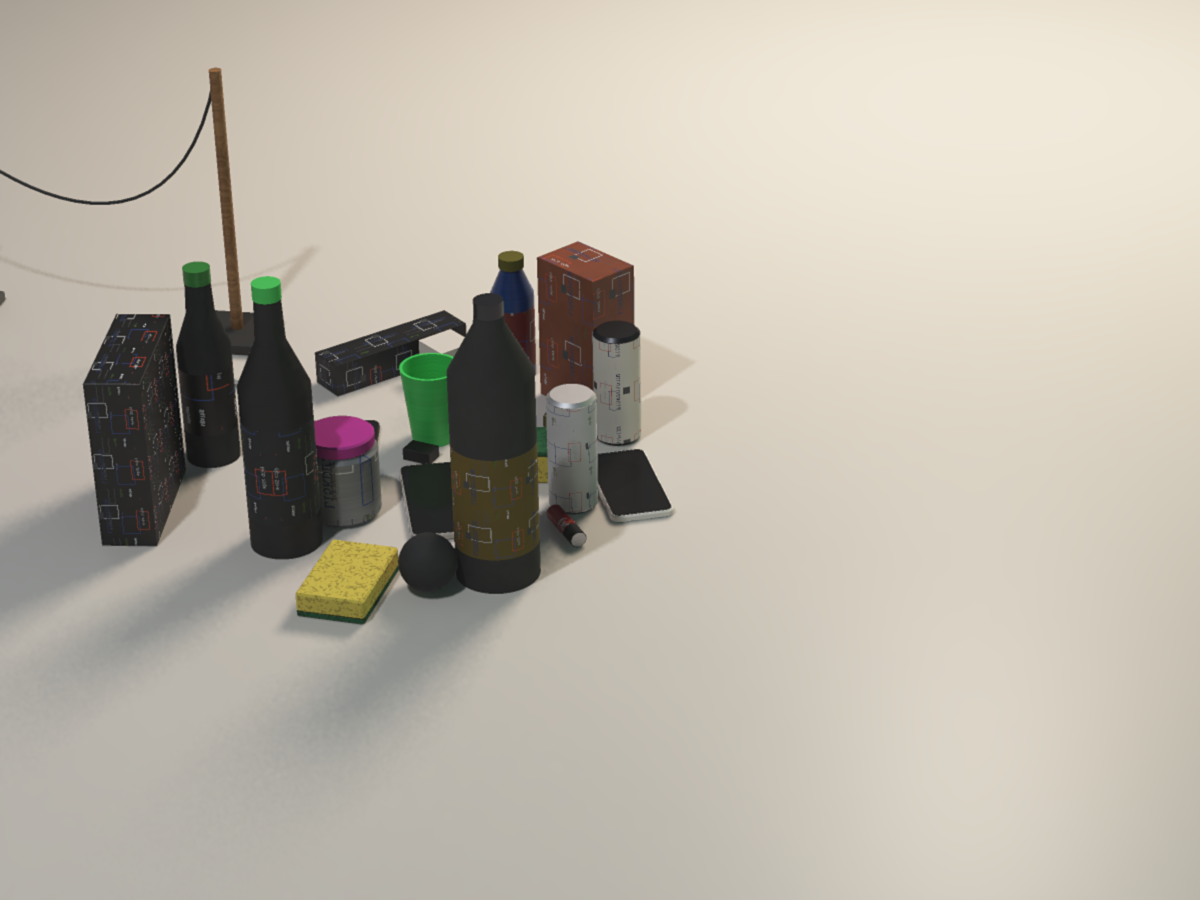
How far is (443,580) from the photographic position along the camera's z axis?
9.024 feet

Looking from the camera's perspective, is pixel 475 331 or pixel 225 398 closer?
pixel 475 331

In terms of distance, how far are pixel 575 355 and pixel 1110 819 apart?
92.7 centimetres

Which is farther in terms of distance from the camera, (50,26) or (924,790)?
(50,26)

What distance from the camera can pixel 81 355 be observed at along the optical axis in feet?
10.702

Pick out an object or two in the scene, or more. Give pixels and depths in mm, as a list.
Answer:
- bottle (206, 376): 2958 mm
- box (577, 309): 3050 mm

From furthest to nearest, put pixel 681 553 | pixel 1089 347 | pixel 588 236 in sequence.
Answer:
pixel 588 236 > pixel 1089 347 > pixel 681 553

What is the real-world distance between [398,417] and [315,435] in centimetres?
25.2

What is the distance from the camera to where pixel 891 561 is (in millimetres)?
2815

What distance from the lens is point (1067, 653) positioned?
2.658 m

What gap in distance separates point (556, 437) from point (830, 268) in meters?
0.706

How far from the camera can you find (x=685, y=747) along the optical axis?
2.528 meters

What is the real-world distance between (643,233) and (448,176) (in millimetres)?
331

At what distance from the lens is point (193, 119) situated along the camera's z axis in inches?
154.55

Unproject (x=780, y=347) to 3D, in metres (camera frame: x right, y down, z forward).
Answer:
(0.216, -0.123, 3.253)

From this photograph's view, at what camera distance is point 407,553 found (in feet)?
9.014

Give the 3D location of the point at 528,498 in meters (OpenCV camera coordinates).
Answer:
(-0.072, 0.049, 2.736)

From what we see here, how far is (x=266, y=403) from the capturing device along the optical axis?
9.018ft
